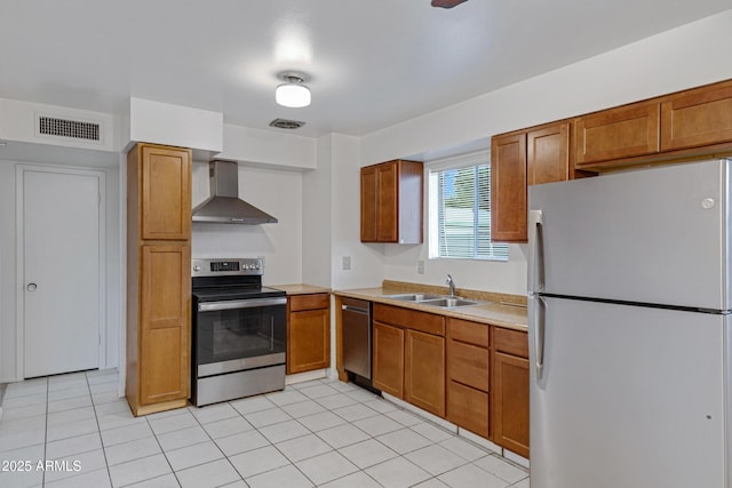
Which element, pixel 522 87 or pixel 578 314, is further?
pixel 522 87

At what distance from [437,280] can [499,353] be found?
1433 mm

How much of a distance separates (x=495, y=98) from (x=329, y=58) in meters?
1.25

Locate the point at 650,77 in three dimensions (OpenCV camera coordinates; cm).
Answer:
(148, -87, 232)

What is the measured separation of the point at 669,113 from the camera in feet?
7.28

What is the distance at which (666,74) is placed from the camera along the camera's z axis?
226cm

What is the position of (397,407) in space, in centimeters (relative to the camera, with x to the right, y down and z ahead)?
(26, 133, 362)

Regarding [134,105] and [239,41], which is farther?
[134,105]

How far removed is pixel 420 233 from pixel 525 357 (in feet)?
6.16

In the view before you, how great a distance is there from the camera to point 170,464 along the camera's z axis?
2658mm

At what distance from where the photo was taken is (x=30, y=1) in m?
2.01

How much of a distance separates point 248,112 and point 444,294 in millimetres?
2308

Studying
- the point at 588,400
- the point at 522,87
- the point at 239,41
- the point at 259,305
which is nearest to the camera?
the point at 588,400

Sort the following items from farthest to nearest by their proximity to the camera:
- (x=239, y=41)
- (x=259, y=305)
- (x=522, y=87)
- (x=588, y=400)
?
(x=259, y=305), (x=522, y=87), (x=239, y=41), (x=588, y=400)

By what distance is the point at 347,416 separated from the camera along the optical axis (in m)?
3.43

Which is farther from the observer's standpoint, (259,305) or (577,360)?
(259,305)

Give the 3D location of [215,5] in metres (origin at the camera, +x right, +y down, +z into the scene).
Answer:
(-0.69, -1.09, 2.04)

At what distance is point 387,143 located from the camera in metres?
4.21

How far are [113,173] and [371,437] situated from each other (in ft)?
12.0

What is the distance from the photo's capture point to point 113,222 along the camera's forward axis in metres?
4.61

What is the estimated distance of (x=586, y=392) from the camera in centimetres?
203

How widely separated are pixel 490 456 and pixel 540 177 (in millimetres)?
1777

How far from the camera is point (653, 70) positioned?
230 centimetres
